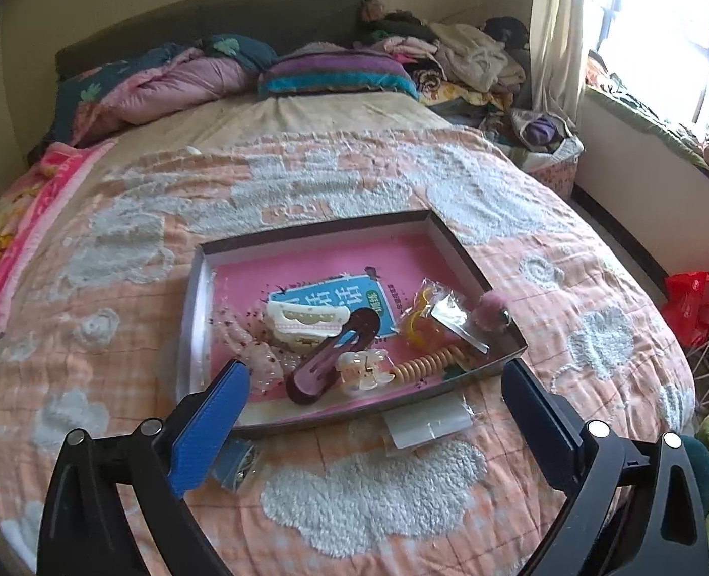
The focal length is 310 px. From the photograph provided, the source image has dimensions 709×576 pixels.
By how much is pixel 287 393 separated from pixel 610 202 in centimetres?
184.2

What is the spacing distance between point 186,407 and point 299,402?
0.570ft

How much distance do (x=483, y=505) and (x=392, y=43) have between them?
5.722ft

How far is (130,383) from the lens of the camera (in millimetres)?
245

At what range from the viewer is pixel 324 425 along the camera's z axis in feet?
0.765

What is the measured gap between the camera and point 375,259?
37.2 centimetres

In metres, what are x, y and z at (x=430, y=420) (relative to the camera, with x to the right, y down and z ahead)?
(0.061, 0.109, 0.233)

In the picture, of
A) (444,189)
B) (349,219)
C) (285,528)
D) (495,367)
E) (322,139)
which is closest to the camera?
(285,528)

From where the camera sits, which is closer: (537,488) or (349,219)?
(537,488)

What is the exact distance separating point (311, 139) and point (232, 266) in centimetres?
41.9

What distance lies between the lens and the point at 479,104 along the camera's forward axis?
1.410 m

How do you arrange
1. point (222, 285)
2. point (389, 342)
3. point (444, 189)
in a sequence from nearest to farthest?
point (389, 342) → point (222, 285) → point (444, 189)

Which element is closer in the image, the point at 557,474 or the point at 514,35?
the point at 557,474

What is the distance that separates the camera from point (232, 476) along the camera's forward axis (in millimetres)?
180

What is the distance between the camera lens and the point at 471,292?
325mm

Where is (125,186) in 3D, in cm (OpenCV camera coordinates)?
(-49.6, -21.0, 50.6)

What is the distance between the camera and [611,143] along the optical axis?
1081 millimetres

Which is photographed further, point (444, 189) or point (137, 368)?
point (444, 189)

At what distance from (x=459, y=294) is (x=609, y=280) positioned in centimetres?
28.4

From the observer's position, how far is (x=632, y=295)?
0.340m

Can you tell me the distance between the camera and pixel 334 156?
582 mm

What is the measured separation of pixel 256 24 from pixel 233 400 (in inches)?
79.66

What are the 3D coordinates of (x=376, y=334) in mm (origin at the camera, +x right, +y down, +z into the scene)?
(20, 43, 283)
